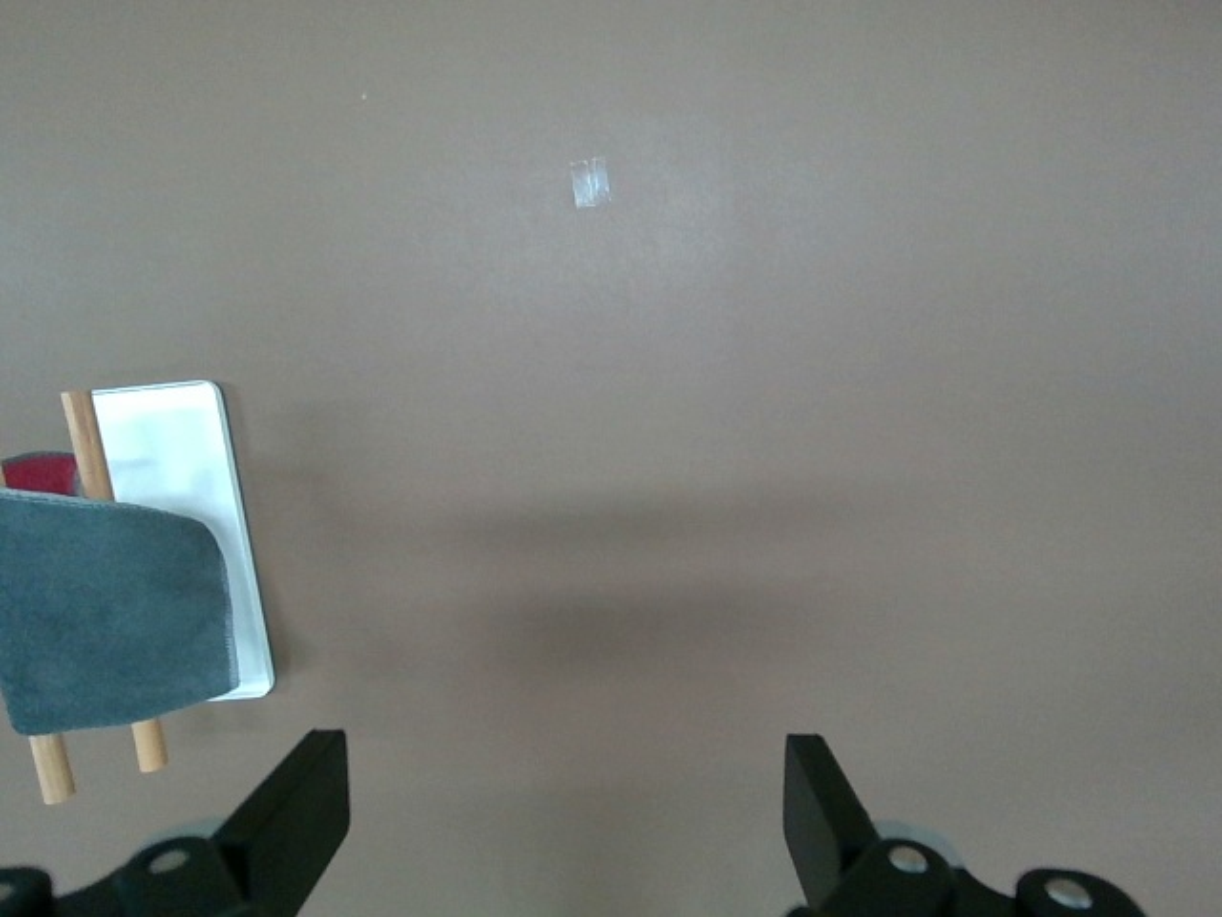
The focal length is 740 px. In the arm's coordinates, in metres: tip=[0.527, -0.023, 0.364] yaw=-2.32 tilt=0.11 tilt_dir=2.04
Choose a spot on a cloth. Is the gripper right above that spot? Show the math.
Cloth: pixel (117, 616)
Going straight down, the gripper lands at: (622, 454)
Offset right in the image ≈ -0.303 m
Offset up in the image ≈ -0.077 m
Image right, in the arm's axes = (cos(yaw), sin(yaw)) = (cos(-2.32), sin(-2.32)) = (-0.681, -0.732)
Image up, in the arm's axes = (-sin(yaw), cos(yaw)) = (0.732, -0.681)
Move = offset right × image right + offset up × image up = -0.303 × (-0.681, -0.732) + (-0.077) × (0.732, -0.681) = (0.150, 0.274) m
Target = tip + move = (0.527, -0.023) + (0.150, 0.274) = (0.677, 0.251) m
Distance to move = √(0.150² + 0.274²) = 0.312 m
Lined up (within 0.02 m)? 0.312 ≥ 0.02, so no
